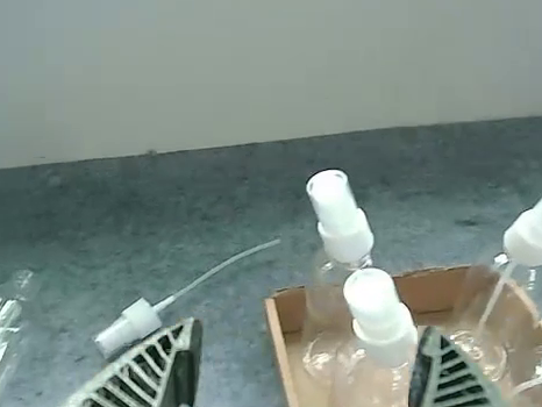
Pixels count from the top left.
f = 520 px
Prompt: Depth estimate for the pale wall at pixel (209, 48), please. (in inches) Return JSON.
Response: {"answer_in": 17.1}

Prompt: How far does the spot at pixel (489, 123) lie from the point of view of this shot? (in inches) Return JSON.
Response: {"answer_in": 20.7}

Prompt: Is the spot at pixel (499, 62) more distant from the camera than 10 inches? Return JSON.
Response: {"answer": true}

